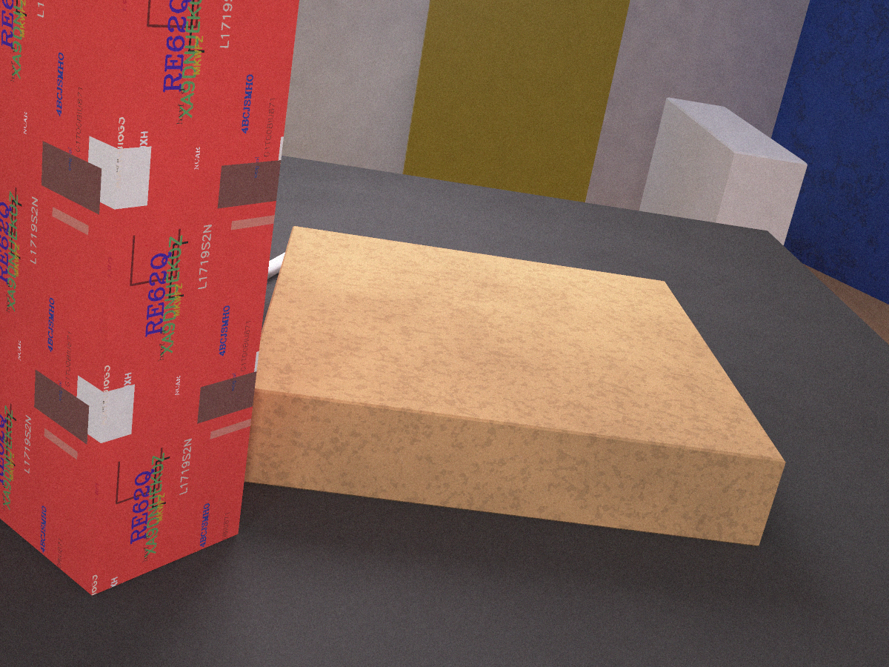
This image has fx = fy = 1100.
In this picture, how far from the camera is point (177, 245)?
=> About 293 mm
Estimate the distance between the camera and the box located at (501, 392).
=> About 407 mm
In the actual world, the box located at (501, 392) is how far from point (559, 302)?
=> About 116 mm
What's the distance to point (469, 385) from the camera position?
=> About 408 mm
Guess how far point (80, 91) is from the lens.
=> About 273 mm
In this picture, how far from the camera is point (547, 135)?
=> About 2415 mm
